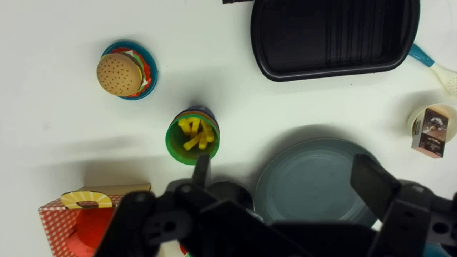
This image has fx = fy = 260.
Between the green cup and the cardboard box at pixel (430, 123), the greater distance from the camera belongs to the cardboard box.
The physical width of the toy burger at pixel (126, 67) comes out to 9.4cm.
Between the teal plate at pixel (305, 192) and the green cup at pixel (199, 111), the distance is 29.3cm.
